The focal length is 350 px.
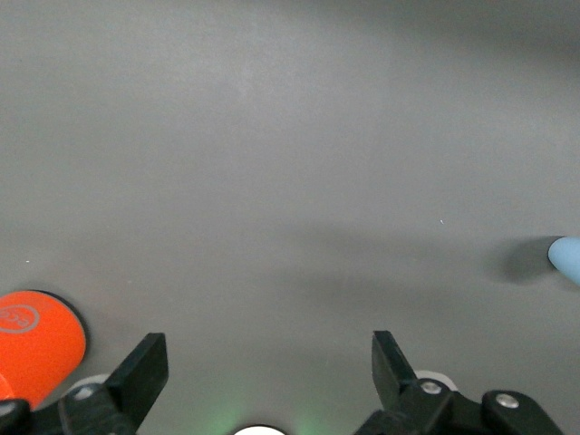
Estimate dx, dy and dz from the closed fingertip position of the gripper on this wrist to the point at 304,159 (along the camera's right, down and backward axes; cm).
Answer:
(2.8, -16.2, -39.8)

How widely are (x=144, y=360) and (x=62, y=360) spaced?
22.60 inches

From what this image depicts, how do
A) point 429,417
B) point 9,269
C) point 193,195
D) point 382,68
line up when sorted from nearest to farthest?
point 429,417 < point 382,68 < point 193,195 < point 9,269

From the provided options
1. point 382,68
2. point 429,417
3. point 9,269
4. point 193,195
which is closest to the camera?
point 429,417

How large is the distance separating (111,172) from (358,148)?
407 millimetres

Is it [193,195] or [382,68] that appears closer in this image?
[382,68]

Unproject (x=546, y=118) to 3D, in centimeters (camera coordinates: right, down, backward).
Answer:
(39.1, -15.9, -53.6)

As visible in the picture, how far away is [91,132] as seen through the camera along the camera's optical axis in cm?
56.4

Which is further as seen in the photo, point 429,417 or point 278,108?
point 278,108

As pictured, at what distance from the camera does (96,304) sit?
2.098ft

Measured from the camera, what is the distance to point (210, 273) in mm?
616

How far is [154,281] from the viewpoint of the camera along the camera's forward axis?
62.4cm

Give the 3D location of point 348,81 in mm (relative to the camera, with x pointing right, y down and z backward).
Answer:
(85, -213, -533)

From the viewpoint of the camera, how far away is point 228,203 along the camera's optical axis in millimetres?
584

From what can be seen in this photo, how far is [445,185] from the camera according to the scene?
565mm

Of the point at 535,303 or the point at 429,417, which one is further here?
the point at 535,303

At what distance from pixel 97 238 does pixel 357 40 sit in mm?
537

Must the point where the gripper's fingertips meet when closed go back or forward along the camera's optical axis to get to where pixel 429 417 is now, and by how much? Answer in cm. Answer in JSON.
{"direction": "back", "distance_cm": 7.1}

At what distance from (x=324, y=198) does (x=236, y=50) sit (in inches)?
10.38

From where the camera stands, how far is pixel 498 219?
22.69 inches

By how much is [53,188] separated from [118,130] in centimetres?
15.6

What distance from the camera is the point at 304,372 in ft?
2.159

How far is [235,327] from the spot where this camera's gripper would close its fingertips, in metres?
0.503

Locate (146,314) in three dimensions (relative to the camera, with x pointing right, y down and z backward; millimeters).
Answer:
(-269, 172, -641)

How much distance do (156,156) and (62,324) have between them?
0.329 m

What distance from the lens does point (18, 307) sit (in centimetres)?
57.4

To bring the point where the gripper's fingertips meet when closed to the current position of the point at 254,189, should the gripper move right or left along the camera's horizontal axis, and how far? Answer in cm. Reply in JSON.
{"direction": "left", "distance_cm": 5.3}
